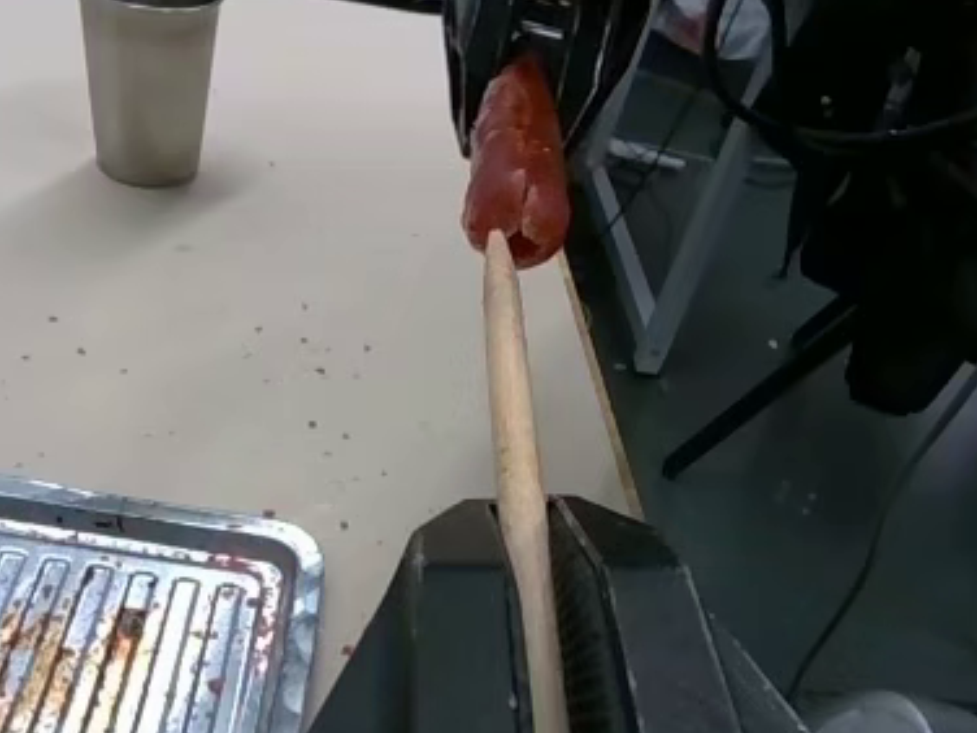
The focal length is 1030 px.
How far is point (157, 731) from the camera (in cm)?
25.6
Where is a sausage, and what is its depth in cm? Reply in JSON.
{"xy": [515, 191], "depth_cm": 15.6}
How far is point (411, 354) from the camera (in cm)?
40.4
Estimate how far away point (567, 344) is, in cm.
42.7
